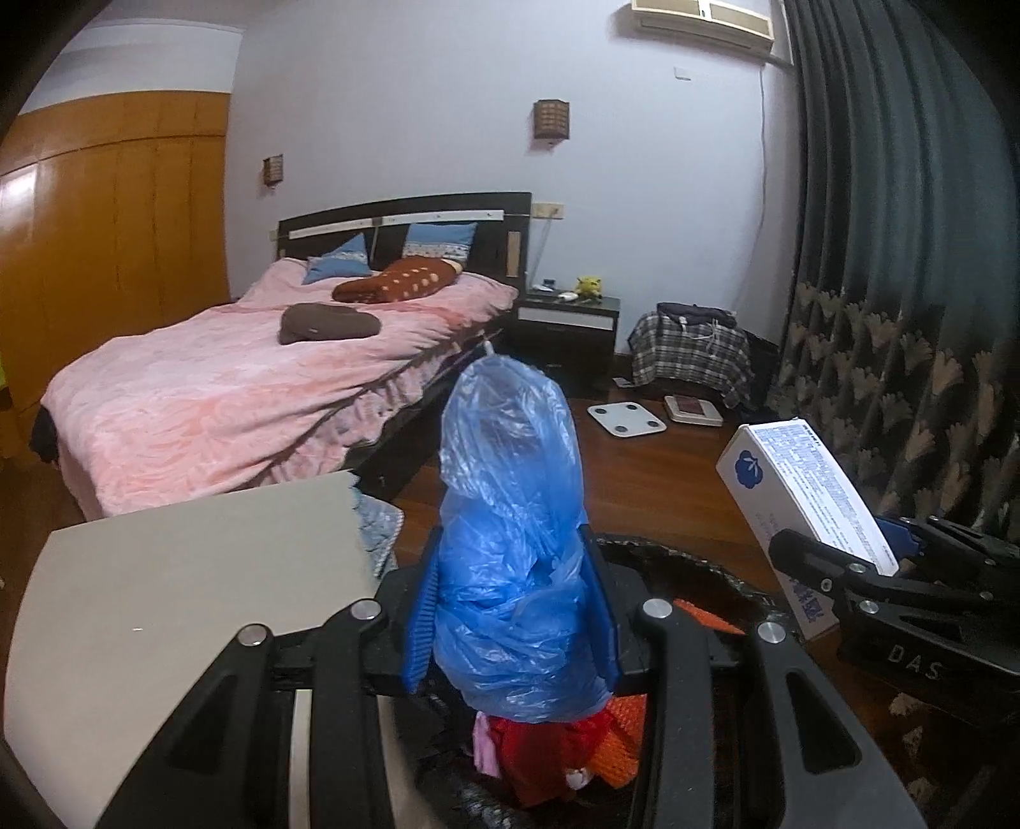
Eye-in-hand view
the blue plastic bag width across ... 0.040 m
